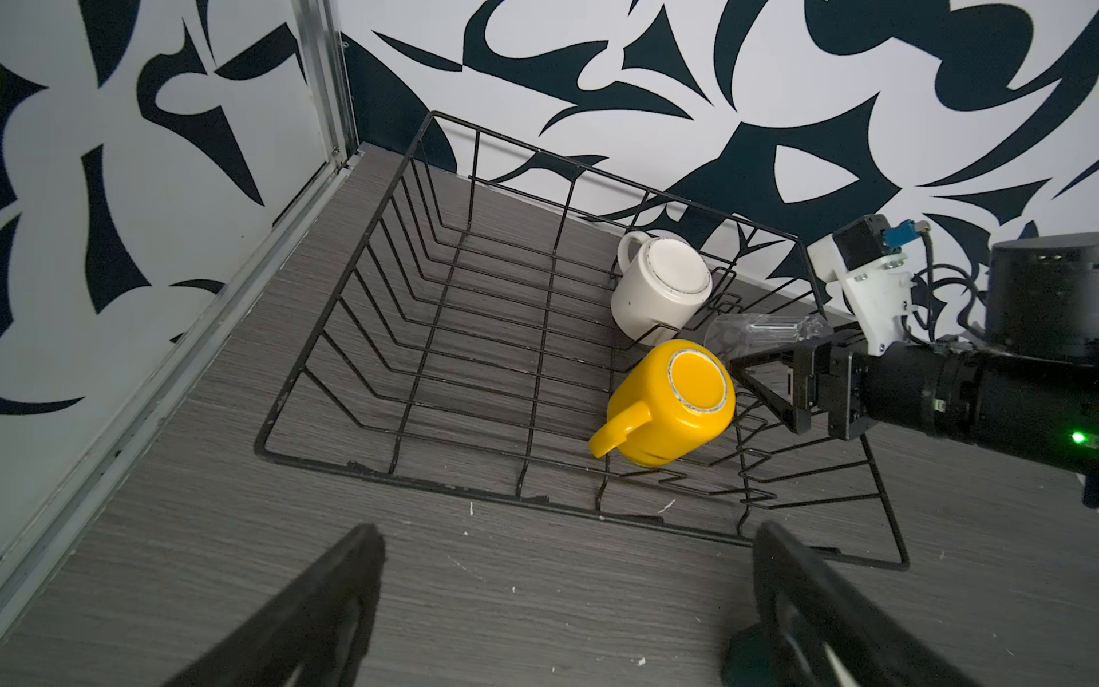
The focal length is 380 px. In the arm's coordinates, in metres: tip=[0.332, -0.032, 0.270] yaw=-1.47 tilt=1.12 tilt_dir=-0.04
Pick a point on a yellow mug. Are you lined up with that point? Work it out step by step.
Yellow mug: pixel (678, 403)
Spot straight below the gripper: (469, 600)
Error right in the image ≈ 0.126 m
Error up in the image ≈ 0.111 m
Image right, in the arm's axes = (cos(yaw), sin(yaw)) = (cos(-1.47), sin(-1.47)) = (0.101, -0.995)
Image up, in the arm's axes = (-sin(yaw), cos(yaw)) = (0.995, 0.101)
Move = error right × image right + error up × image up = 0.126 × (0.101, -0.995) + 0.111 × (0.995, 0.101) = (0.123, -0.114) m
Goal = tip + move = (0.332, -0.032) + (0.123, -0.114) = (0.455, -0.146) m
Distance to move = √(0.123² + (-0.114)²) = 0.168 m
Lined up (within 0.02 m)? 0.168 ≥ 0.02, so no
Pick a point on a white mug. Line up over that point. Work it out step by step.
White mug: pixel (660, 296)
Spot straight below the gripper: (469, 600)
Error right in the image ≈ 0.140 m
Error up in the image ≈ 0.226 m
Image right, in the arm's axes = (cos(yaw), sin(yaw)) = (cos(-1.47), sin(-1.47)) = (0.101, -0.995)
Image up, in the arm's axes = (-sin(yaw), cos(yaw)) = (0.995, 0.101)
Move = error right × image right + error up × image up = 0.140 × (0.101, -0.995) + 0.226 × (0.995, 0.101) = (0.239, -0.116) m
Goal = tip + move = (0.332, -0.032) + (0.239, -0.116) = (0.571, -0.148) m
Distance to move = √(0.239² + (-0.116)²) = 0.266 m
Lined up before the move (within 0.02 m)? 0.266 ≥ 0.02, so no
